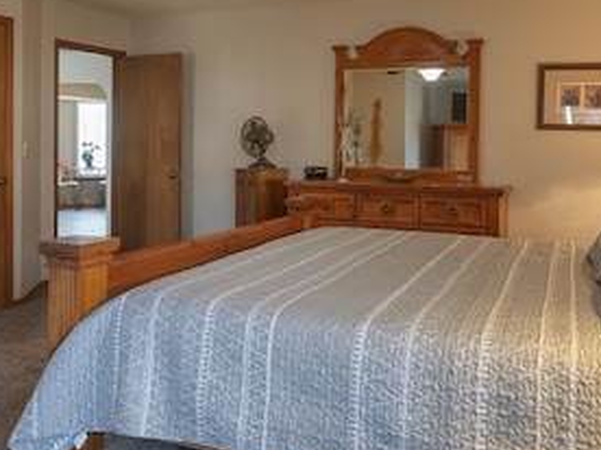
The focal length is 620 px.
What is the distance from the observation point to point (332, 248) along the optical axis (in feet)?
9.51

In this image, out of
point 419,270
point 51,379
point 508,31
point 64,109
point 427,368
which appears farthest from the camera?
point 64,109

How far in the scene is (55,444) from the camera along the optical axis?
6.96 ft

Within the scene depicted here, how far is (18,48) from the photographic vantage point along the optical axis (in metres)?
4.55

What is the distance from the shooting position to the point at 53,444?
2.12m

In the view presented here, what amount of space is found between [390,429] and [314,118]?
380cm

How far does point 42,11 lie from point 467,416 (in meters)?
4.80

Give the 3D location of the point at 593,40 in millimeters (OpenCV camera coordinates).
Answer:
(2073, -1310, 4199)

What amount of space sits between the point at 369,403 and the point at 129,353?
787mm

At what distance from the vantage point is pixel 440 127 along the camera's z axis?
471 centimetres

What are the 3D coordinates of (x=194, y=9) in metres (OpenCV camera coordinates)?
(-0.92, -1.92, 5.43)

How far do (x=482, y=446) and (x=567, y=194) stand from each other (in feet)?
10.6

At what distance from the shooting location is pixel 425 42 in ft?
15.3

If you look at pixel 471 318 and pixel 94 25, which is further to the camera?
pixel 94 25

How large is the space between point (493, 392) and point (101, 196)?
36.5 feet

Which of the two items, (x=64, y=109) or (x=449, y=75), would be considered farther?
(x=64, y=109)

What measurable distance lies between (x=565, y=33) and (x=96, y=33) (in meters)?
3.94

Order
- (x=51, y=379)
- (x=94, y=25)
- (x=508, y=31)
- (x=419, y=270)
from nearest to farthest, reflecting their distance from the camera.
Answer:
(x=51, y=379)
(x=419, y=270)
(x=508, y=31)
(x=94, y=25)

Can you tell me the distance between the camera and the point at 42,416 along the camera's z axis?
82.0 inches

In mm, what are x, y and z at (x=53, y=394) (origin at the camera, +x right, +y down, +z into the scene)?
(-774, 527, 2082)

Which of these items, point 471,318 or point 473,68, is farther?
point 473,68

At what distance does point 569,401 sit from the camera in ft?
5.02

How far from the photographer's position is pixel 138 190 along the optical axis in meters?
5.91
